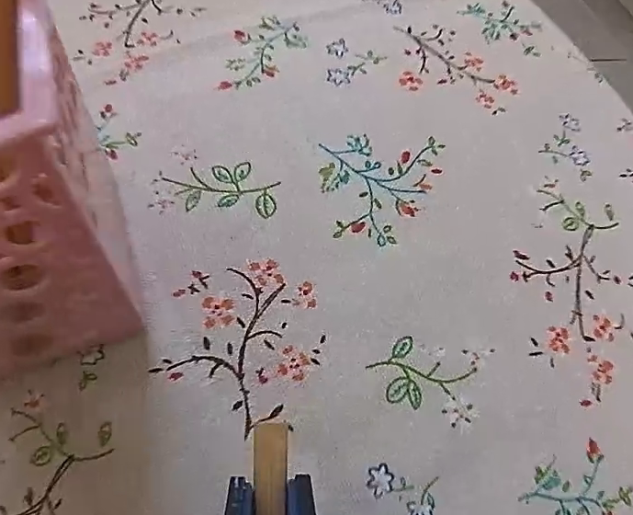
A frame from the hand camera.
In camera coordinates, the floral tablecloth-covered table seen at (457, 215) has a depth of 199 millimeters.
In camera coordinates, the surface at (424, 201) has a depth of 200 millimeters.
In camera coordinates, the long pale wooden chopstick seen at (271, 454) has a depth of 118 millimeters.
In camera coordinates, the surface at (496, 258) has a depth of 192 millimeters.
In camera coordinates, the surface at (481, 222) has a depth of 198 millimeters.
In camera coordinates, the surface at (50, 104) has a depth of 83 millimeters.
